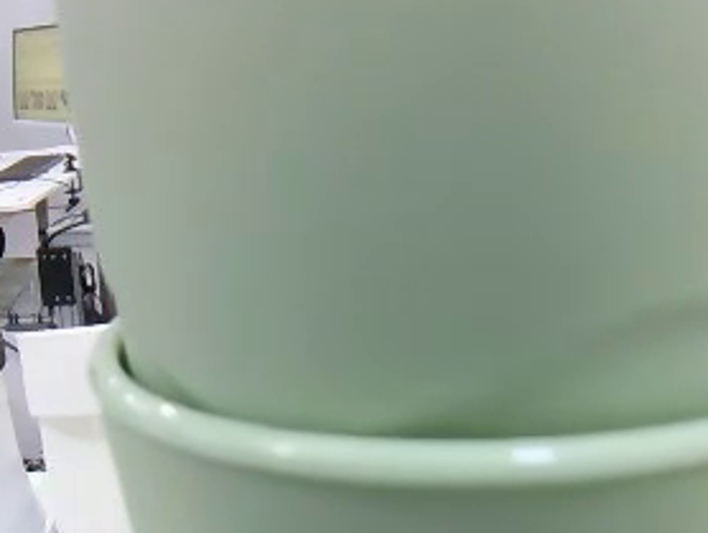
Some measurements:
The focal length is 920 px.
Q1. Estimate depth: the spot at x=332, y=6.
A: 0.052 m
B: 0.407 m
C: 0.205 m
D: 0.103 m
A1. A: 0.052 m

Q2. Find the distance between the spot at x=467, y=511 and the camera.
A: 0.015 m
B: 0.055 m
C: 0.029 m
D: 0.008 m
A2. B: 0.055 m

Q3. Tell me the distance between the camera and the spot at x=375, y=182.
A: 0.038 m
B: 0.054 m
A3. B: 0.054 m

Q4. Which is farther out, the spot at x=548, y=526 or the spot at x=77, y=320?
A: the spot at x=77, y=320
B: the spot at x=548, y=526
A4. A: the spot at x=77, y=320

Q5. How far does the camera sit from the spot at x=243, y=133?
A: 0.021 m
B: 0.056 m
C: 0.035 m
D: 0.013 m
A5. B: 0.056 m

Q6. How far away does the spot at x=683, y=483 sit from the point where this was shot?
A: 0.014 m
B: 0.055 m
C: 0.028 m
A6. B: 0.055 m

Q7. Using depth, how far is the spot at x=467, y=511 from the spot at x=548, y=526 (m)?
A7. 0.005 m

